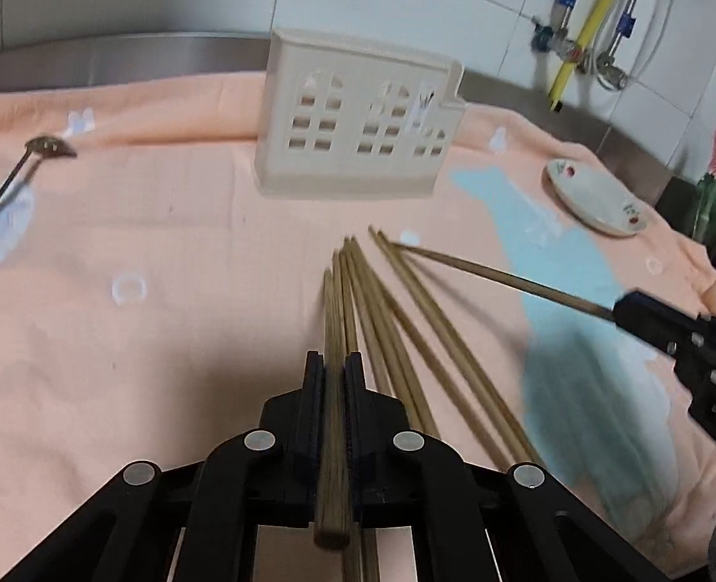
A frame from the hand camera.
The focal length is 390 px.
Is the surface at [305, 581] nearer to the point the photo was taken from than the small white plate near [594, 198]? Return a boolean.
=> True
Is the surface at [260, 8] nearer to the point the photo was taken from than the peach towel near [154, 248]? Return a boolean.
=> False
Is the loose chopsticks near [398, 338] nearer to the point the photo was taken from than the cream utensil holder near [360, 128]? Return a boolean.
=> True
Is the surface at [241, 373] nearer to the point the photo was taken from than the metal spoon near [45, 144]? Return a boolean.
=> True
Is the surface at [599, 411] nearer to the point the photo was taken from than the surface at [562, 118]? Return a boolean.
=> True
